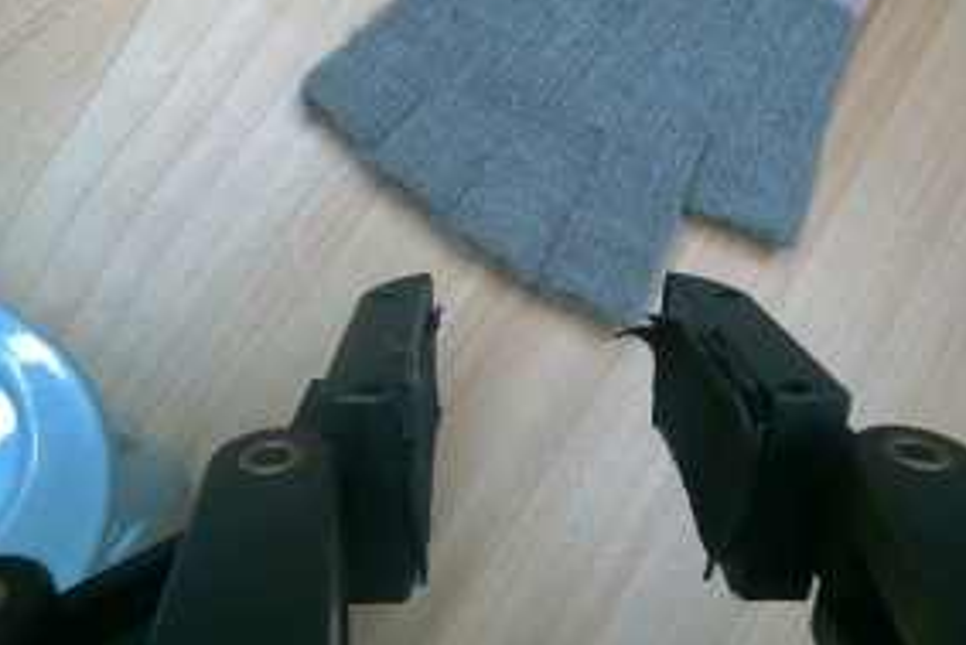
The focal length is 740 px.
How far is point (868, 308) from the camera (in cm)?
18.1
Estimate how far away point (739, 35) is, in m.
0.193
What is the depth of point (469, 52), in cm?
17.7
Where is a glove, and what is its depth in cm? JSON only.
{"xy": [581, 87], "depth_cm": 18.2}
